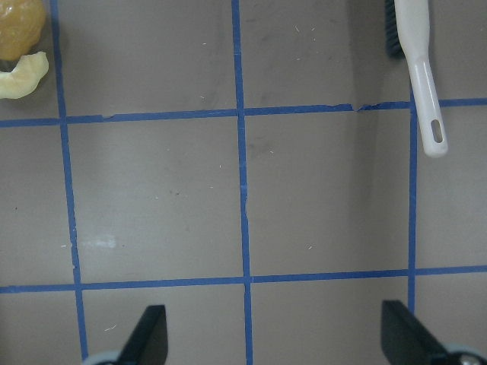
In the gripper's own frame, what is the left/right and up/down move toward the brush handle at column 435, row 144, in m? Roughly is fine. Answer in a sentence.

In the gripper frame, pointing the fingers straight at the brush handle at column 435, row 144 calls for a shift of 0.20 m right and 0.08 m up.

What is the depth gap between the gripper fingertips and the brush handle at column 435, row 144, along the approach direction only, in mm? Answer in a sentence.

The fingertips would draw even with the brush handle at column 435, row 144 after a forward move of 249 mm.

